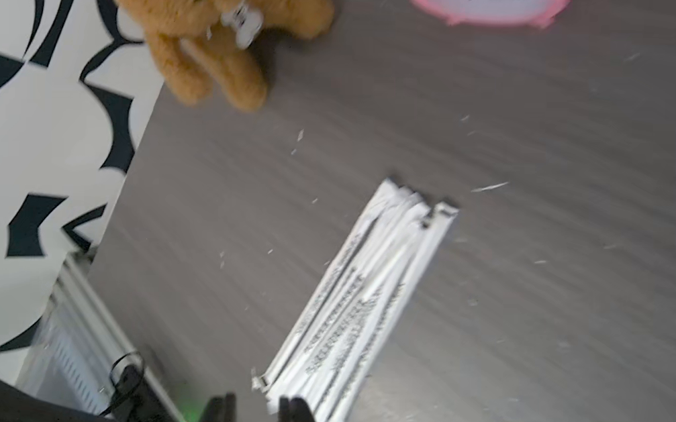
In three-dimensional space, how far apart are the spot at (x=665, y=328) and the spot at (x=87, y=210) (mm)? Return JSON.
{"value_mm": 680}
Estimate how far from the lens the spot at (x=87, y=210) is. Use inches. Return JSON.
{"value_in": 25.8}
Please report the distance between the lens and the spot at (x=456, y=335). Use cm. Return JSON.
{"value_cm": 39.0}
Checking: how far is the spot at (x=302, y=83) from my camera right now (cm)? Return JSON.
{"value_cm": 47.2}
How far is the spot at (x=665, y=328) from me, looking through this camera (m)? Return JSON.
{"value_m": 0.331}
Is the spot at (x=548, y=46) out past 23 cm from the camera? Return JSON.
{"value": true}
